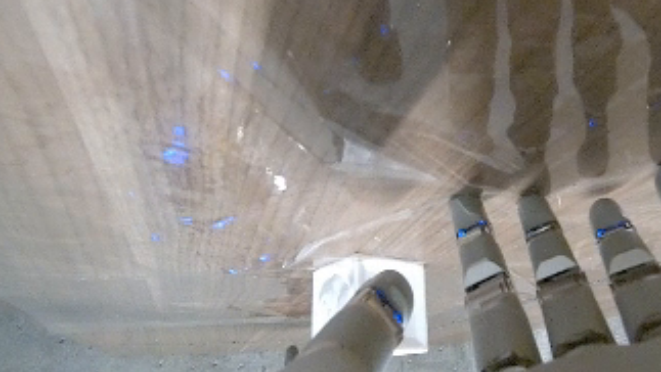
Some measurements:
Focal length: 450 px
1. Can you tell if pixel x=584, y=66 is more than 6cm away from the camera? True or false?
true
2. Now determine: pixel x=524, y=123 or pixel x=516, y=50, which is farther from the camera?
From the camera's viewpoint, the farther of pixel x=524, y=123 and pixel x=516, y=50 is pixel x=524, y=123.
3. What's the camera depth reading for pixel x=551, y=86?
From the lens, pixel x=551, y=86 is about 9.9cm away.
